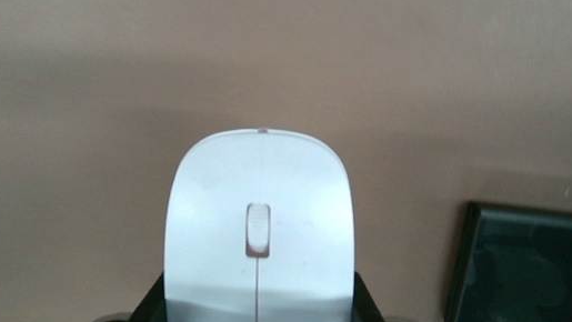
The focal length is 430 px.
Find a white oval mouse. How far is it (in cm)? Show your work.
Position in the image: (259, 238)
Opposite edges: (164, 267), (353, 267)
Apparent size = 353 - 164 = 189 px
Real size ≈ 5.6 cm
Depth = focal length · real size / apparent size = 430 · 5.6 / 189 = 12.7 cm
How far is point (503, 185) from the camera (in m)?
0.24
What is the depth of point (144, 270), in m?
0.26
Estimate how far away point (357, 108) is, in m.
0.23
